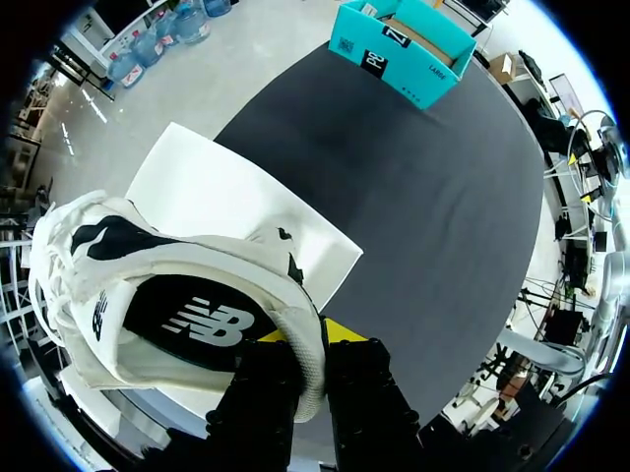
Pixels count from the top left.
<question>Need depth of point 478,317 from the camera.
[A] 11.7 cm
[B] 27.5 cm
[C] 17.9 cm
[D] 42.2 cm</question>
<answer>D</answer>
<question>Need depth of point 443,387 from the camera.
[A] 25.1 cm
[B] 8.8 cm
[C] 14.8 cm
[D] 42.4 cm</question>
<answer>D</answer>
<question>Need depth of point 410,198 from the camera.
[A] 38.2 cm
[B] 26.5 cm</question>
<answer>A</answer>
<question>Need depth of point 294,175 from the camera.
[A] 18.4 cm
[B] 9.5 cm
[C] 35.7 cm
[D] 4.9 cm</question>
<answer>C</answer>
